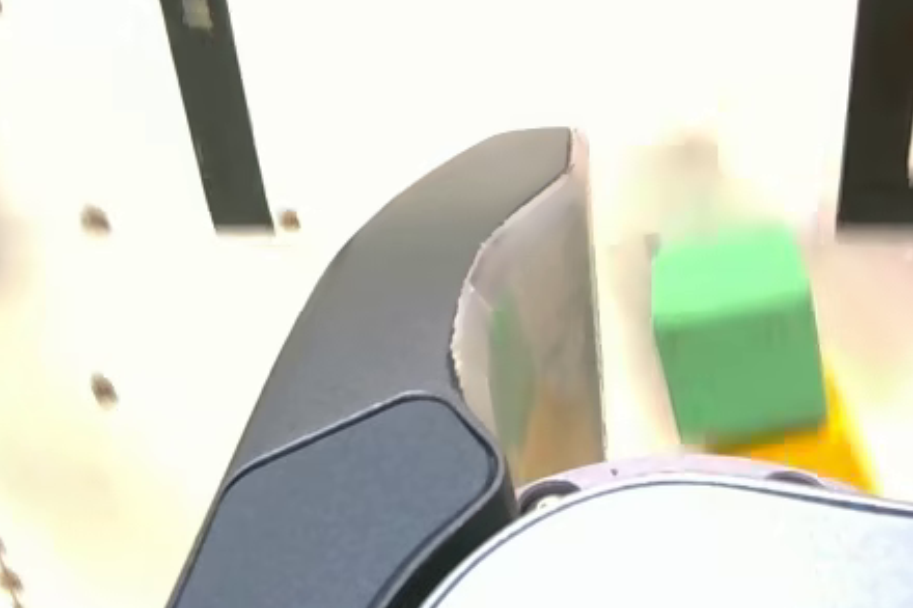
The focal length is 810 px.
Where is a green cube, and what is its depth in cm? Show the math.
Pixel: (731, 293)
Edges: (717, 234), (756, 438)
Size in the image = sqrt((756 - 717)^2 + (438 - 234)^2) = 208 px
Physical size: about 5.6 cm
Depth = focal length * physical size / size in the image = 810 * 5.6 / 208 = 21.8 cm
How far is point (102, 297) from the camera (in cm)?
26.8
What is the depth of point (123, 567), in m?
0.317
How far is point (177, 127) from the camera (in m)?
0.241
